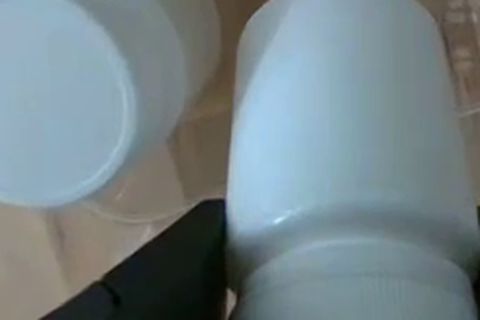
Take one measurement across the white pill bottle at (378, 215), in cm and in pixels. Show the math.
True size ~ 3.7 cm
Opposite edges: (228, 215), (477, 215)
Size in pixels = 477 - 228 = 249 px
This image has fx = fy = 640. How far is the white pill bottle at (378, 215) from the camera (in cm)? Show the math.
Depth = focal length * true size / size in pixels = 640 * 3.7 / 249 = 9.5 cm
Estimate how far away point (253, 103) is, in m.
0.108
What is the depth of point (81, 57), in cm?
10.7
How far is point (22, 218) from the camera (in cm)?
20.4
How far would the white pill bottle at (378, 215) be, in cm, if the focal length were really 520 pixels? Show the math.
Depth = focal length * true size / size in pixels = 520 * 3.7 / 249 = 7.7 cm
